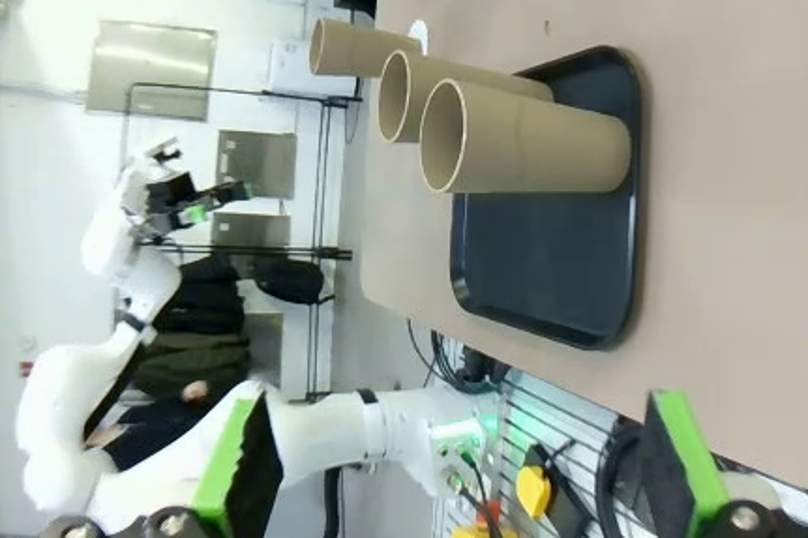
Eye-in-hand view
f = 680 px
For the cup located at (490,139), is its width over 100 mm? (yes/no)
no

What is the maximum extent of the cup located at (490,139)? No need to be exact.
I'd guess 171 mm.

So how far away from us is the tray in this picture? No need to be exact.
Estimated at 657 mm.

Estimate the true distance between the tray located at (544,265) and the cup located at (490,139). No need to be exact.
My estimate is 216 mm.

